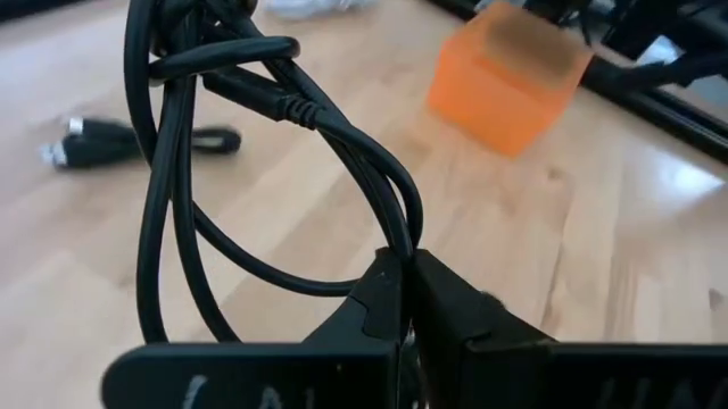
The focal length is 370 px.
### Who is nearer to the camera, point [278, 177] or the orange tray?
point [278, 177]

### Nearer to camera: point [422, 106], or point [130, 141]?
point [130, 141]

